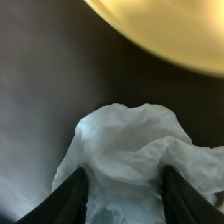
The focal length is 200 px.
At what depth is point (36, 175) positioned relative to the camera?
10.0cm

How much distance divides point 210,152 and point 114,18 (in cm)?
8.0

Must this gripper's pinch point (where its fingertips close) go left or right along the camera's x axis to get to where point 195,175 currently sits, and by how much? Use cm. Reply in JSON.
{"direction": "right", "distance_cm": 3.2}

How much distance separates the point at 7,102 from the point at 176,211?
9.0cm

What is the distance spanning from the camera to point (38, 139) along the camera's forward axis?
0.332ft

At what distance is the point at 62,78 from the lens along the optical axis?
104 millimetres

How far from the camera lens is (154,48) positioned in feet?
0.343

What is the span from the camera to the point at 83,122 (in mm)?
96

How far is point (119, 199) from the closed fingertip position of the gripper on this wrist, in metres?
0.008

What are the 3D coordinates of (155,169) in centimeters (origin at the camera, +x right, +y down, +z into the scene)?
(1.8, 2.4, 8.5)

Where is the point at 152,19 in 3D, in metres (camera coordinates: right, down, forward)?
(0.021, -0.049, 0.106)

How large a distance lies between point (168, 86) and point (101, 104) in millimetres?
37

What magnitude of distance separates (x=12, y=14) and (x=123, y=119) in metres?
0.078

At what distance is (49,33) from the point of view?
10.5cm

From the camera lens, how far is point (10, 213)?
0.098m

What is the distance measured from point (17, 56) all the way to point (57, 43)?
2.1cm

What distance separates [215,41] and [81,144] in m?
0.089

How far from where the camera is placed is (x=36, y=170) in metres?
0.100

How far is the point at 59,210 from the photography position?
0.063 metres

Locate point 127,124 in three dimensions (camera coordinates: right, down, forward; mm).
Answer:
(7, 6, 92)

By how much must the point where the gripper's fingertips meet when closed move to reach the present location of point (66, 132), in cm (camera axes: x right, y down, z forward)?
(-2.7, -2.4, 0.7)
